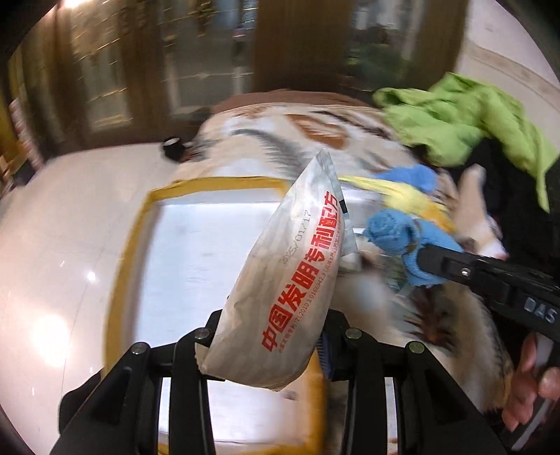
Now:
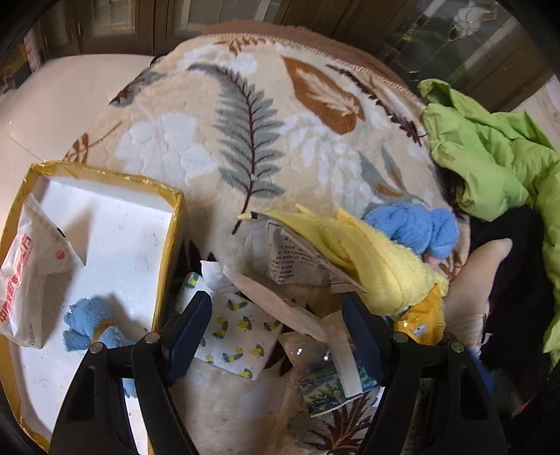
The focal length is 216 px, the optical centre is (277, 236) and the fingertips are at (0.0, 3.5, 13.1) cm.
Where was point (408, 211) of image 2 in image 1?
[396, 171]
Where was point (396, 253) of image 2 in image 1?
[399, 185]
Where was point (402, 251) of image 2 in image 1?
[402, 184]
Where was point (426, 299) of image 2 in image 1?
[430, 209]
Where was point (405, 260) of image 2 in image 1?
[402, 186]
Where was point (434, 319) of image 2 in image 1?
[441, 220]
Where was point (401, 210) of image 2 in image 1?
[392, 171]
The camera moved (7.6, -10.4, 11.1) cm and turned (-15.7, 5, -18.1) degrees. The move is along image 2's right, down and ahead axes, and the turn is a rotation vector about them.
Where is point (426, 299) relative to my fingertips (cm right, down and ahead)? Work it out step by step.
Match in image 1: (430, 209)
Lens distortion: too large to triangulate
Depth ≈ 16.2 cm
Right of the camera ≈ 14.1 cm
Down from the camera ≈ 5.9 cm
From the fingertips = (right, down, depth) − fingertips = (14.1, 5.9, 16.2) − (0.0, 3.5, 13.1) = (14.1, 2.4, 3.1) cm
Would the fingertips close on that exact spot? no
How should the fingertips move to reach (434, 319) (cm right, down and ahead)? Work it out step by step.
Match in image 1: (441, 220)
Lens distortion: too large to triangulate
Depth ≈ 15.0 cm
Right of the camera ≈ 14.5 cm
Down from the camera ≈ 7.7 cm
From the fingertips = (right, down, depth) − fingertips = (14.5, 7.7, 15.0) − (0.0, 3.5, 13.1) = (14.5, 4.2, 1.9) cm
Would the fingertips close on that exact spot? no
